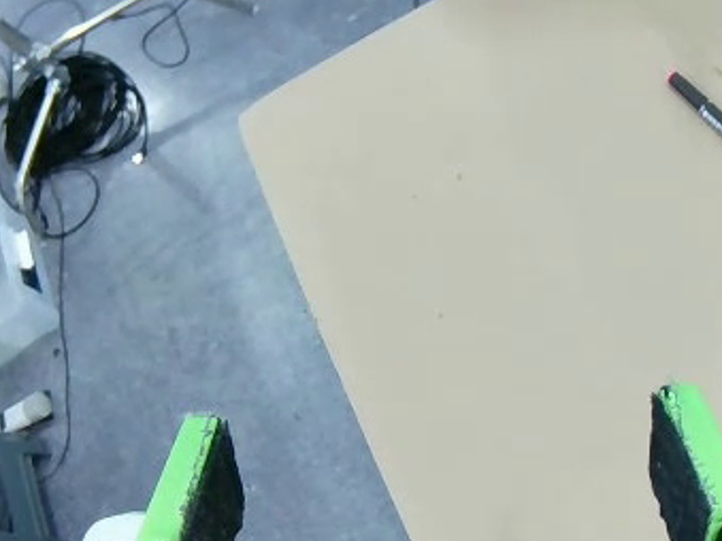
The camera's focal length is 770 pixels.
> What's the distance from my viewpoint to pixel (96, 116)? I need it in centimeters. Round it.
Somewhere near 185 cm.
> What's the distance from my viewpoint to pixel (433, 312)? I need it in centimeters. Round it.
Somewhere near 49 cm.
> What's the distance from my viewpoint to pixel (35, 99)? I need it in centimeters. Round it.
Somewhere near 190 cm.
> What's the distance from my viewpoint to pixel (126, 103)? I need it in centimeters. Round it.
Somewhere near 185 cm.
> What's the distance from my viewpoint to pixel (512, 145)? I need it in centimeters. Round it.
Somewhere near 50 cm.
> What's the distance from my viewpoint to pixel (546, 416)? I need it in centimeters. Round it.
Somewhere near 45 cm.
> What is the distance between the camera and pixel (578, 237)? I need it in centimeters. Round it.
Depth: 47 cm.
